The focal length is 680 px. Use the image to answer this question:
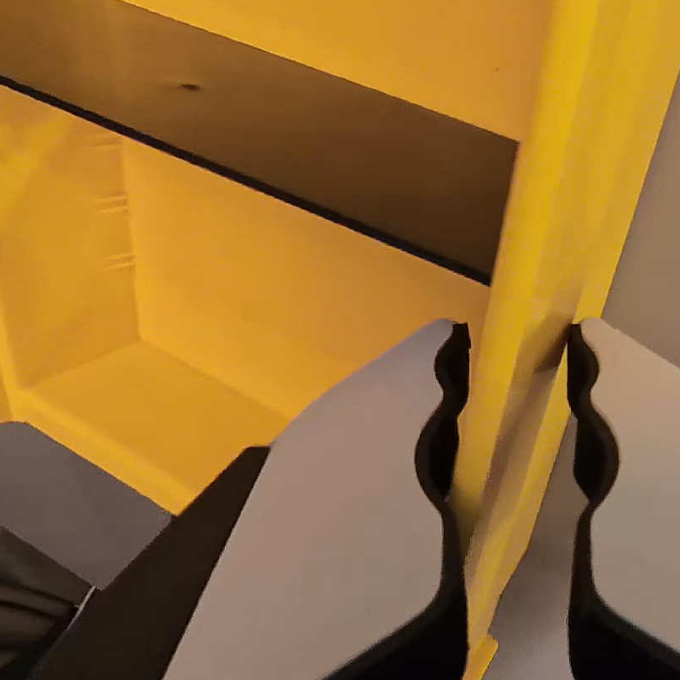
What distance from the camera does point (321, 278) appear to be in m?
0.227

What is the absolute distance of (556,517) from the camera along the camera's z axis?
21.3cm

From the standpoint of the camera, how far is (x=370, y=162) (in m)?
0.145

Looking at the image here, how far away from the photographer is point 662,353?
0.545 feet

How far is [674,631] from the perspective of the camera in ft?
0.202

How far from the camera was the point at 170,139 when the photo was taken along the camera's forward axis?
0.142 meters

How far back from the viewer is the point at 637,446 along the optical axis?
0.087m
